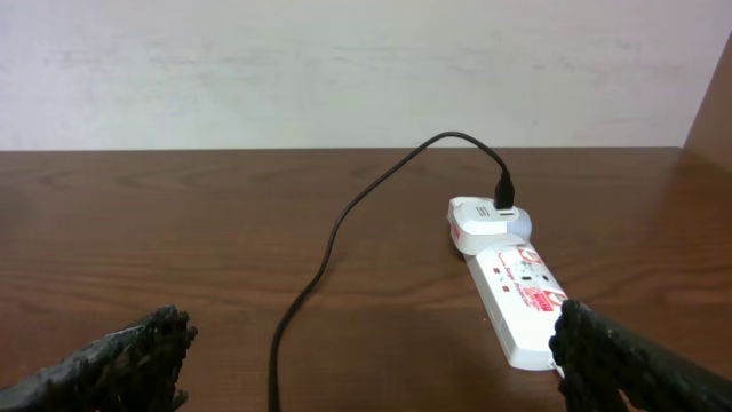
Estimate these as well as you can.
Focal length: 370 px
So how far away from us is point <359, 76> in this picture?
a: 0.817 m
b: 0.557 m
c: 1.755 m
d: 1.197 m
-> b
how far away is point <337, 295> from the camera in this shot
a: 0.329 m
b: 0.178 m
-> a
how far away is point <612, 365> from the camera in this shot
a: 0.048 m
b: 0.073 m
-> b
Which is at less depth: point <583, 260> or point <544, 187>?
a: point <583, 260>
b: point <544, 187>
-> a
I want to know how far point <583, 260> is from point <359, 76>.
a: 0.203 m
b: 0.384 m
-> b
